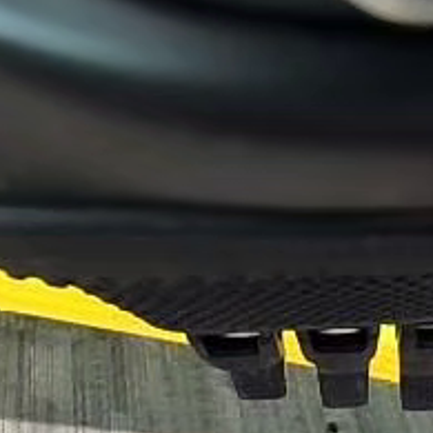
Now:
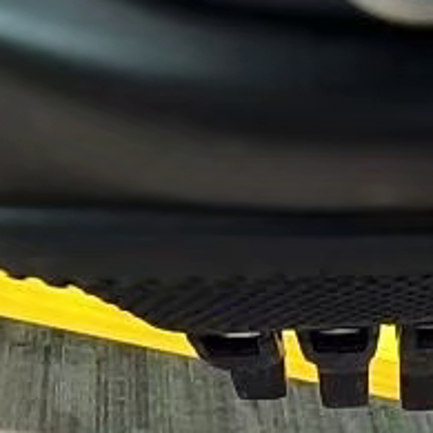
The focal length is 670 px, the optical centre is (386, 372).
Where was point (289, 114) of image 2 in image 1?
on the gripper
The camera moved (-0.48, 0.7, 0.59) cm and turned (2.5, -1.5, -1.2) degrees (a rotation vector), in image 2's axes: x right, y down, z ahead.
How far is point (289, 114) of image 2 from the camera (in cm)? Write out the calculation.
Same point in image 1: it moves with the camera, so can't triangulate
Depth by eye: about 5.3 cm
